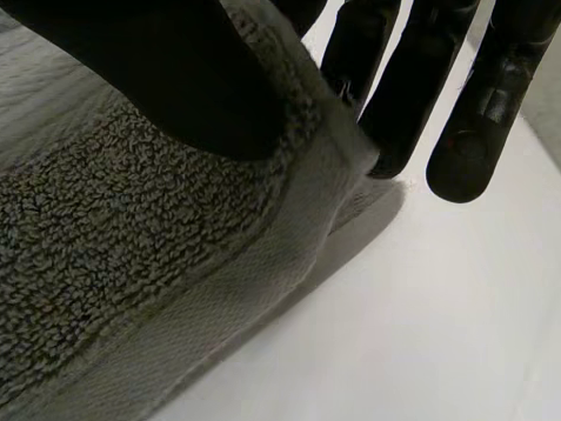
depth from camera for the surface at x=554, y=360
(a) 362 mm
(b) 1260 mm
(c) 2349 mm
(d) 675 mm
a
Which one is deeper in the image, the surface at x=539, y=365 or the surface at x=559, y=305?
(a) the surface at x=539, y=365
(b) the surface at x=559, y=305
b
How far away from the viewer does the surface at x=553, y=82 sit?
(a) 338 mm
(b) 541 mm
b
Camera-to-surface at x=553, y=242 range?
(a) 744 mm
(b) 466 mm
b
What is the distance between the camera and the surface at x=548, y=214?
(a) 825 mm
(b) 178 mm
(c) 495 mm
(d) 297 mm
c
